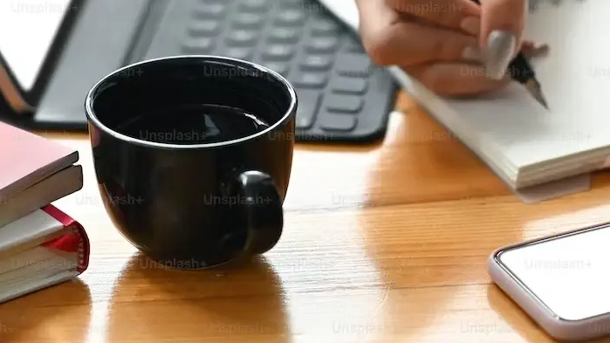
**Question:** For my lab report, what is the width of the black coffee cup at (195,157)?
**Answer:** 8.0 cm

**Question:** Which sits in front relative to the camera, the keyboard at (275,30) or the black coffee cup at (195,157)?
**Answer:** the black coffee cup

